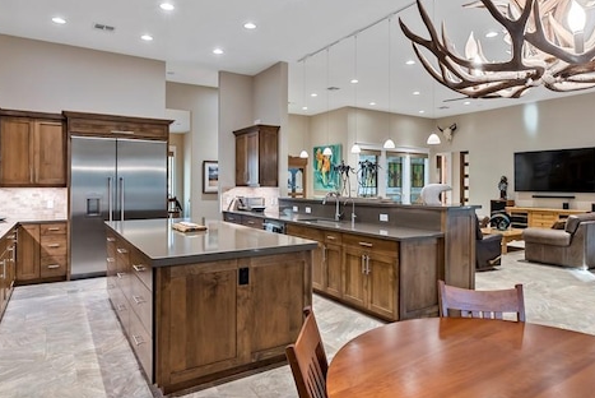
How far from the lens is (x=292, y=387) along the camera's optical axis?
8.79 ft

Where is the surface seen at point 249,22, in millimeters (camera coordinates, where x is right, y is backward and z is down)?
(-628, -5039, -2293)

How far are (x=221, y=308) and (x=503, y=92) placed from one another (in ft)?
7.84

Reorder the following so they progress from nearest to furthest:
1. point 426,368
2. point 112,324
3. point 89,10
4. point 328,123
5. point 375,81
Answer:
point 426,368, point 112,324, point 89,10, point 375,81, point 328,123

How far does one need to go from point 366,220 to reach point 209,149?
14.3 feet

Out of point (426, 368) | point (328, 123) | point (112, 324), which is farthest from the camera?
point (328, 123)

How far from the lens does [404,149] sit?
1176 centimetres

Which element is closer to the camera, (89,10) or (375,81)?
(89,10)

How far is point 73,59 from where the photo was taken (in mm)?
5877

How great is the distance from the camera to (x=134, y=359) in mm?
3086

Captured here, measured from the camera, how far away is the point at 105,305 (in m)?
4.43

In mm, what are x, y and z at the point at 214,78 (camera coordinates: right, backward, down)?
(-1616, -7615, -2356)

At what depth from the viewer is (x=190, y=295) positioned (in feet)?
8.34

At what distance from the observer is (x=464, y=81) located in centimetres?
248

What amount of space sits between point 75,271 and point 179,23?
3.67 meters

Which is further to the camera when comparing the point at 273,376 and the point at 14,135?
the point at 14,135

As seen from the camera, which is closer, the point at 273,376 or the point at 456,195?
the point at 273,376

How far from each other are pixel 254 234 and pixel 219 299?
3.26 feet

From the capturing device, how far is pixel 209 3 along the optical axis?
4500 millimetres

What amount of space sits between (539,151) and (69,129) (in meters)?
10.1

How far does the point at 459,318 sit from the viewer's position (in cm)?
179

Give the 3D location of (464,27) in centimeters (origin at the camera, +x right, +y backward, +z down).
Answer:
(225, -525, -232)

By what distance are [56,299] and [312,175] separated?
25.9ft
